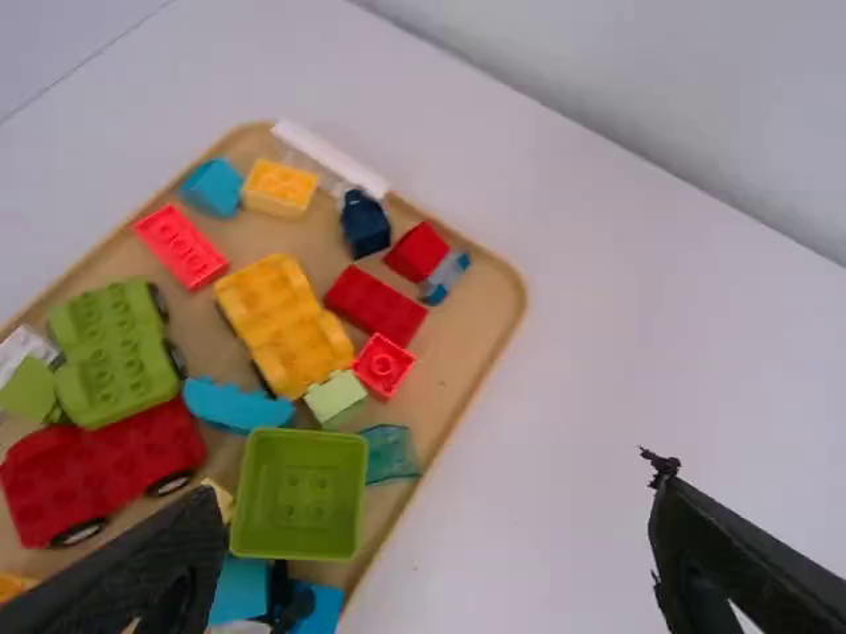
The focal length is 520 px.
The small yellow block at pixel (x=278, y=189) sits 37.2cm from the camera.
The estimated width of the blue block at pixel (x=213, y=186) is 4.0cm.
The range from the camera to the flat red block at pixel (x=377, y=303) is 34.8cm.
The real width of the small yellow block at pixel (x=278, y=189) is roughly 5.0cm.
